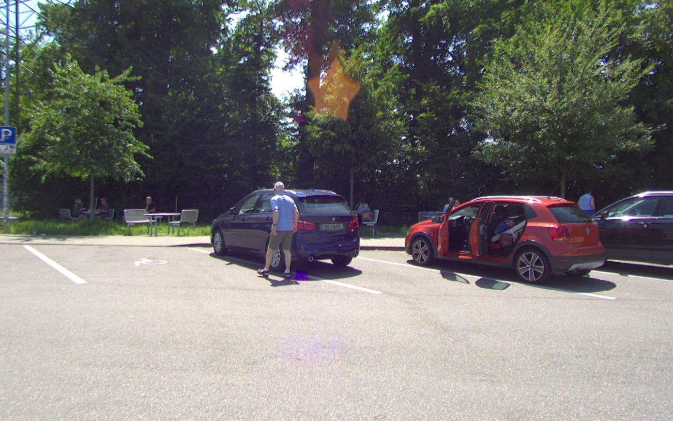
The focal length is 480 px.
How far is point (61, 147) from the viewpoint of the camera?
54.0ft

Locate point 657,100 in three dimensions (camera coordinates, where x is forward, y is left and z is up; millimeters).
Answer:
(21176, -13394, 4472)

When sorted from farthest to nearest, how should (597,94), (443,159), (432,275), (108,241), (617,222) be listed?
1. (443,159)
2. (597,94)
3. (108,241)
4. (617,222)
5. (432,275)

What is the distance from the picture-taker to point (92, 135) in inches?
689

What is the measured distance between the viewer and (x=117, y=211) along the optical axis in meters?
27.7

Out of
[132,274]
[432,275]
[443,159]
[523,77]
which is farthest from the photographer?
[443,159]

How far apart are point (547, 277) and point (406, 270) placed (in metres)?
2.44

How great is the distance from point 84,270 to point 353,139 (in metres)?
11.7

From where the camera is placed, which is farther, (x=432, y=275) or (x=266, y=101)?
(x=266, y=101)

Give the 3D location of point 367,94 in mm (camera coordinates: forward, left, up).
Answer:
(18409, -1176, 4271)

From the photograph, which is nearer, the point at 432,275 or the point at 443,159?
the point at 432,275

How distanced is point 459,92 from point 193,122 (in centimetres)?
1481

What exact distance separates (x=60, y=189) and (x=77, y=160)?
42.0ft

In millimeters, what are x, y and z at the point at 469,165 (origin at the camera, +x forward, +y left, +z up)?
(24882, -6670, 2209)

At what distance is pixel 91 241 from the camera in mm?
13699

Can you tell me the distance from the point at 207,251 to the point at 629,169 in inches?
616

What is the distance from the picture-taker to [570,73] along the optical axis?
63.8 feet

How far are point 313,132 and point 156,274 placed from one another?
10.6 meters

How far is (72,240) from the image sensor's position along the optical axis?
13.8 meters

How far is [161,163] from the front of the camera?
84.9ft

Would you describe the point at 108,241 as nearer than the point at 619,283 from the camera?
No

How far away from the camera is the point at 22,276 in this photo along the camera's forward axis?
796cm

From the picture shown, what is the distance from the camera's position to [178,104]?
25.7 metres
